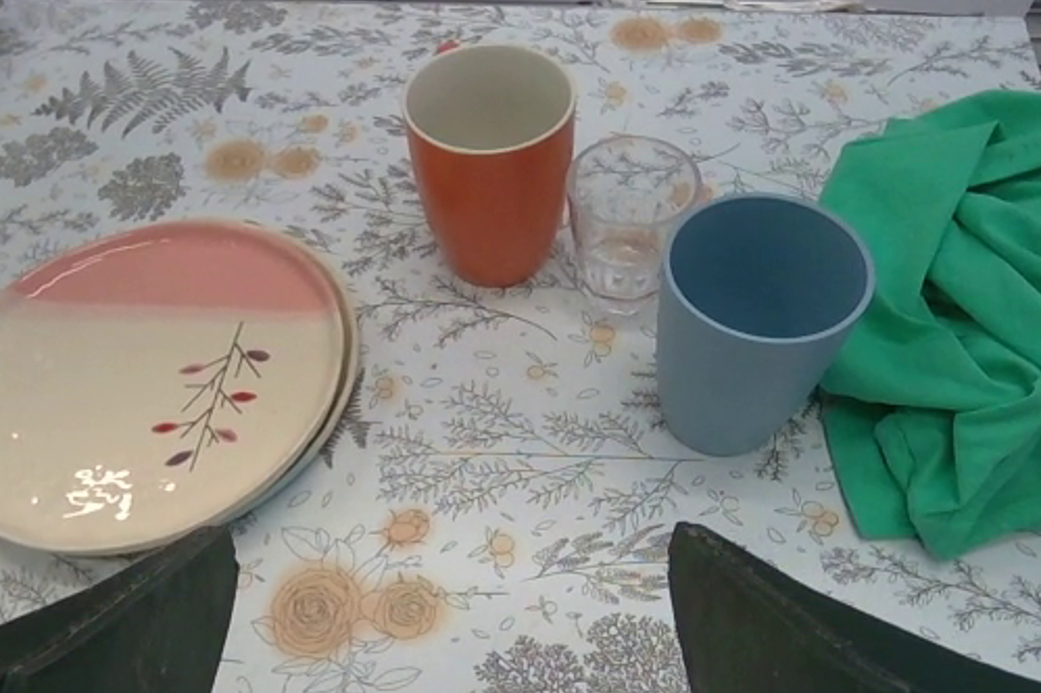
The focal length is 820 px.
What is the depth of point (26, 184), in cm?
53.3
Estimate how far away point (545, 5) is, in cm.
62.1
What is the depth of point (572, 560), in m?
0.37
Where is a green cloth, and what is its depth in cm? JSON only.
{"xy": [973, 418], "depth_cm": 32.0}
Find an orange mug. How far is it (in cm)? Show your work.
Location: (491, 107)
Edges: (489, 44), (489, 284)
Apparent size = 284 − 44 = 240 px
True size ≈ 11.8 cm
Distance = focal length × true size ÷ apparent size = 820 × 11.8 ÷ 240 = 40.3 cm
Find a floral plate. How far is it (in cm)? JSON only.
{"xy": [157, 372], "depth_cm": 41.2}
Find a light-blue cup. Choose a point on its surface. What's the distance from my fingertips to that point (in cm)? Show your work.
Where the fingertips would meet: at (450, 545), depth ≈ 14.9 cm
Light-blue cup: at (770, 278), depth ≈ 35.3 cm
Ahead = object depth − fingertip depth = 35.3 − 14.9 = 20.4 cm
Right of the fingertips ≈ 13.7 cm
Down from the fingertips ≈ -8.9 cm
Total distance = √(ahead² + right² + down²) = √(20.4² + 13.7² + (-8.9)²) = 26.1 cm
